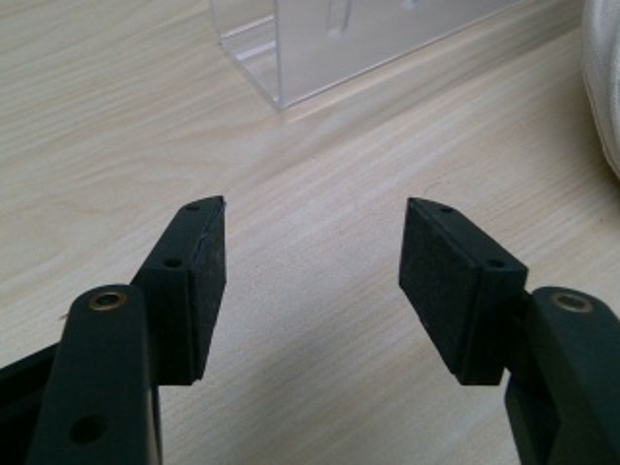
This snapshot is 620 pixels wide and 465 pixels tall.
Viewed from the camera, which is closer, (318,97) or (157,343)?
(157,343)

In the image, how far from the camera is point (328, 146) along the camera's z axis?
7.14 inches

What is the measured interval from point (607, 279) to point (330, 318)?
98 mm

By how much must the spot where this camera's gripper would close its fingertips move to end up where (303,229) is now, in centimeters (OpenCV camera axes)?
(-0.6, -0.3, 4.7)

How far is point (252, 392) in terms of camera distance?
12.8 centimetres

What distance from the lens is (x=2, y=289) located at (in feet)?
0.470

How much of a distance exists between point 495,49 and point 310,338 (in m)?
0.177

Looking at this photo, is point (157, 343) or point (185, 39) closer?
point (157, 343)

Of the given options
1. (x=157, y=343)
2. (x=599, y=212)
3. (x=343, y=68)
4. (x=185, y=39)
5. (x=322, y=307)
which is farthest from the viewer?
(x=185, y=39)

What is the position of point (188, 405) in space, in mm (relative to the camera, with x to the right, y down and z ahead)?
(-37, 53, 126)

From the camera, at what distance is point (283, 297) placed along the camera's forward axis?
0.145 metres

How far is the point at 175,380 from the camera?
80 millimetres

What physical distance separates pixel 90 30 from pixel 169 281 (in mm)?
215

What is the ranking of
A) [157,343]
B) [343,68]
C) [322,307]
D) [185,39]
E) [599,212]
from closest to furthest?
[157,343]
[322,307]
[599,212]
[343,68]
[185,39]

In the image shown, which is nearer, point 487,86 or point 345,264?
point 345,264

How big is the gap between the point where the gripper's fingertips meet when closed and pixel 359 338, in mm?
43

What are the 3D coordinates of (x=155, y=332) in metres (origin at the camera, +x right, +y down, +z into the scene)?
(-0.028, 0.018, 0.076)

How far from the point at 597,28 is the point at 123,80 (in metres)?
0.203

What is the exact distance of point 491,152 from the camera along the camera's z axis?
18.2 centimetres

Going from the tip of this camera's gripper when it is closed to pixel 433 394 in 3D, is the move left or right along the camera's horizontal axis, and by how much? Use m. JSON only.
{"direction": "right", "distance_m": 0.034}

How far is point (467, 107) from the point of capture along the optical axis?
0.195 metres

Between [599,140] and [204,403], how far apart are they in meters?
0.191

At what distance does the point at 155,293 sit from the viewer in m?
0.075

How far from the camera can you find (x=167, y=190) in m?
0.168

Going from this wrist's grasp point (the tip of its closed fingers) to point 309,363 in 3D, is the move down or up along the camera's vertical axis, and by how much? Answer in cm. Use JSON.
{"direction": "down", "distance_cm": 3.9}

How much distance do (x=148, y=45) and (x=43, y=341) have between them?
159mm

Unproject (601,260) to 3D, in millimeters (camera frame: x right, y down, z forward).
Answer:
(104, 10, 155)
